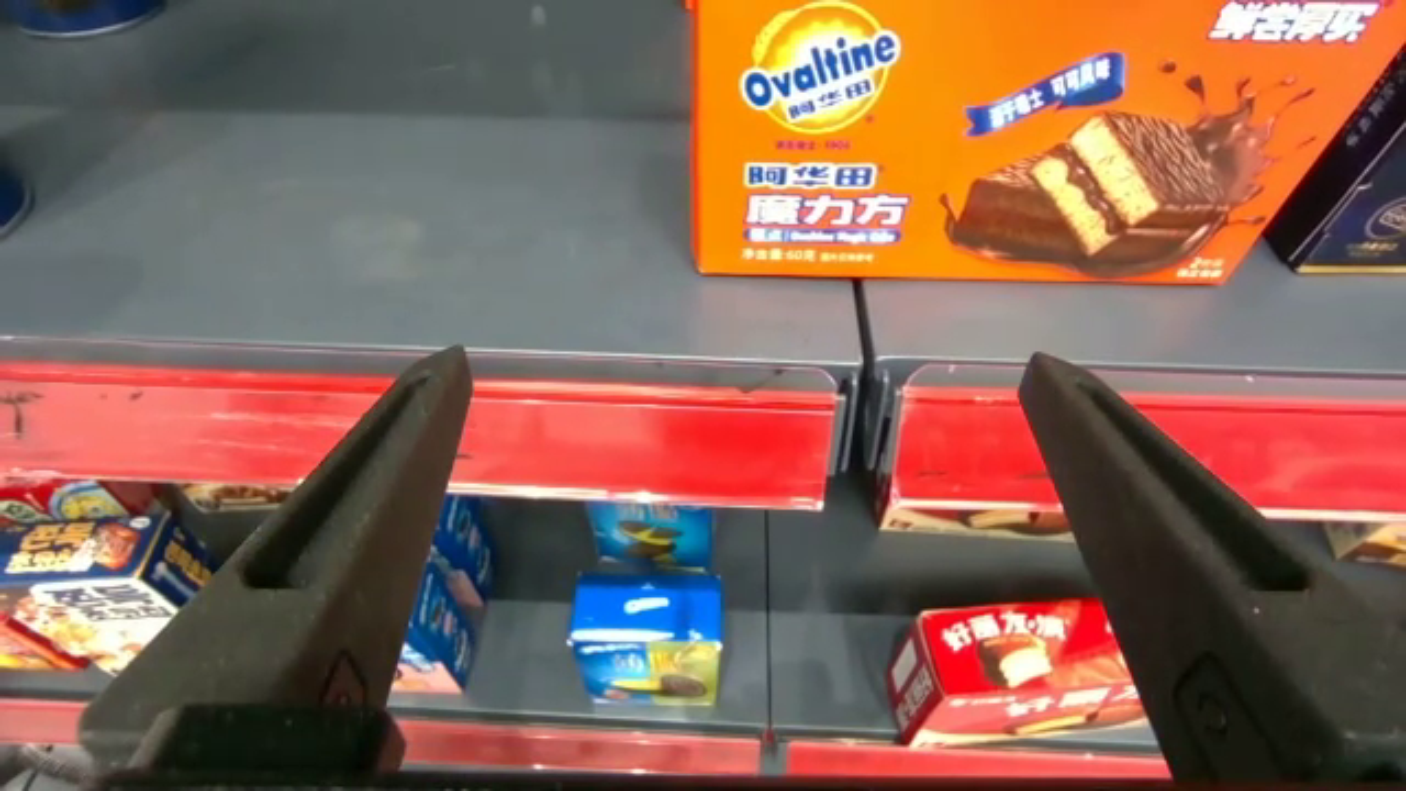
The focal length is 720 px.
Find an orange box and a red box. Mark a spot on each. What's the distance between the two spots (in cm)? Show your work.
Orange box: at (1018, 139), depth ≈ 21.0 cm
Red box: at (1007, 671), depth ≈ 46.7 cm
Offset in the image plane ≈ 27.8 cm
Depth offset = 46.7 - 21.0 = 25.7 cm
Straight-line distance = √(offset in the image plane² + depth offset²) = √(27.8² + 25.7²) = 37.9 cm
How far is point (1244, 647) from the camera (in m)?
0.073
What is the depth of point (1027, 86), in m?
0.198
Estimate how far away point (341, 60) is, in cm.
34.7
